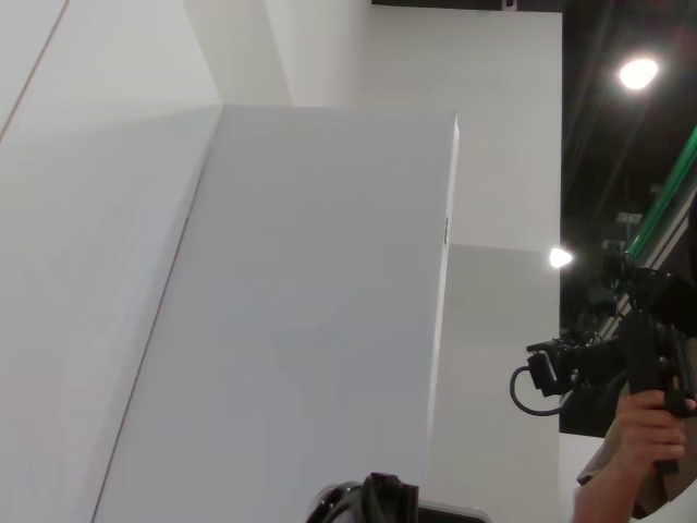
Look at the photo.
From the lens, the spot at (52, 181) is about 680 mm away.
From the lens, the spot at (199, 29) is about 1050 mm away.
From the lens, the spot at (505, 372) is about 1854 mm away.
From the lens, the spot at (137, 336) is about 881 mm away.
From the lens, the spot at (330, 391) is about 848 mm away.
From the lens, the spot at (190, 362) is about 890 mm away.
